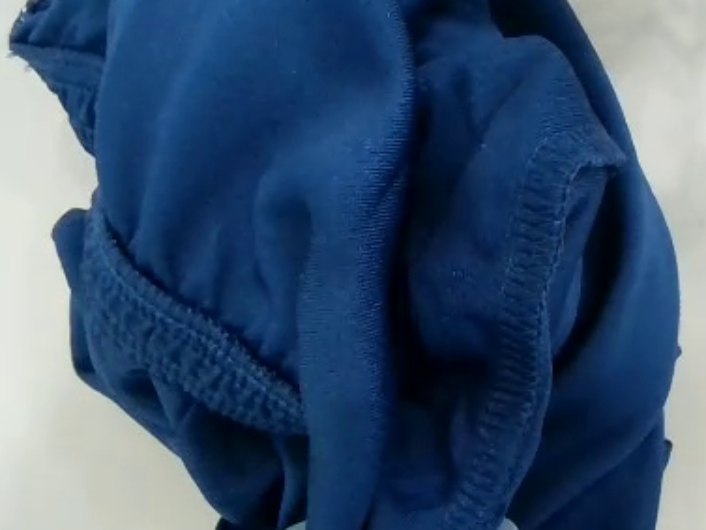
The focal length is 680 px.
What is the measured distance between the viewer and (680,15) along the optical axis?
174 millimetres

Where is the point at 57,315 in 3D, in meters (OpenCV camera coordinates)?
(-0.104, 0.016, 0.225)

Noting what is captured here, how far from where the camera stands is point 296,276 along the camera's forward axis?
10.7cm

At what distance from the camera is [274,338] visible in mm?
110

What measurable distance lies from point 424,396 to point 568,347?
3.1 cm

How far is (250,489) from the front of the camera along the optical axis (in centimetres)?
12.7

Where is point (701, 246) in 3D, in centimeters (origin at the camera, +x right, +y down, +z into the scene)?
(10.2, -0.7, 18.4)

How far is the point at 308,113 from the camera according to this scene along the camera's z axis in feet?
0.352

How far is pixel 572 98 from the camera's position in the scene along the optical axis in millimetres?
101

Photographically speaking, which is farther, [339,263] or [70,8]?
[70,8]

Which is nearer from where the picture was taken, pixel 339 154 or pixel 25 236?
pixel 339 154

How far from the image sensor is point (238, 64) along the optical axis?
4.28 inches

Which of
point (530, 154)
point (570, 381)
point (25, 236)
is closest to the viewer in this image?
point (530, 154)

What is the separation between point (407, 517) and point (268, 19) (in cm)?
8.2

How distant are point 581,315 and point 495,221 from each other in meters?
0.033

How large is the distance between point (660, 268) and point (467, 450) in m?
0.057

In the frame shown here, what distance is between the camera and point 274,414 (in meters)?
0.111

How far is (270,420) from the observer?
112 mm

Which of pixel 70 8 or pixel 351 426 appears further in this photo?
pixel 70 8

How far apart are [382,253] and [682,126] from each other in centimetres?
12.6

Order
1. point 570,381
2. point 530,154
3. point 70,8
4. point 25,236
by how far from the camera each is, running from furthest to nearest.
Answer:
point 25,236 > point 70,8 > point 570,381 > point 530,154

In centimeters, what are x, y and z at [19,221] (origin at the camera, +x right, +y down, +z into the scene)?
(-11.8, -1.7, 22.3)
